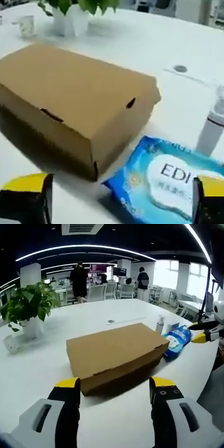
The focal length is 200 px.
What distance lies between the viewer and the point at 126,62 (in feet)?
1.754

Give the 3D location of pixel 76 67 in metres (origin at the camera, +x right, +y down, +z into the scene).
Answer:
(-0.058, -0.071, 0.318)

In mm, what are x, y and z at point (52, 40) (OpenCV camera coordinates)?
(-225, -261, 692)

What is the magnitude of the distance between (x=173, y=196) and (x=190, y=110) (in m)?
0.212

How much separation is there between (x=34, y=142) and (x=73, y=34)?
53.3 cm

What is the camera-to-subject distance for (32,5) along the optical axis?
1472 millimetres

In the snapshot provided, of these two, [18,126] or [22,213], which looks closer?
[22,213]

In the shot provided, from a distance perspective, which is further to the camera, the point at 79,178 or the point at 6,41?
the point at 6,41

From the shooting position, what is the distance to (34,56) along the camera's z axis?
1.184ft

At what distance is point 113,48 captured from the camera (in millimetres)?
626

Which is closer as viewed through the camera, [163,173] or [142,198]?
[142,198]

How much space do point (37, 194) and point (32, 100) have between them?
7.38 inches

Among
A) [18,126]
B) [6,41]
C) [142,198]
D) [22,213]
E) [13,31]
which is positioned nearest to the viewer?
[22,213]

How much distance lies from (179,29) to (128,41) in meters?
0.316

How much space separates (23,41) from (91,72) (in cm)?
55.8

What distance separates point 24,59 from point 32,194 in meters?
0.328

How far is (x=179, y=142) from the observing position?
1.030ft

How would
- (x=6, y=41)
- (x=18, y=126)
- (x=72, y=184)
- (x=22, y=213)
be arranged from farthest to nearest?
1. (x=6, y=41)
2. (x=18, y=126)
3. (x=72, y=184)
4. (x=22, y=213)

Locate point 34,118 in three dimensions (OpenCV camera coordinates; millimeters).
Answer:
(-107, 11, 265)

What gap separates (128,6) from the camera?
4.250 meters

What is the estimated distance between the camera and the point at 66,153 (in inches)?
10.53

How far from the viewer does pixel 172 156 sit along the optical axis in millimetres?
253

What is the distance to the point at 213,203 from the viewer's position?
7.6cm
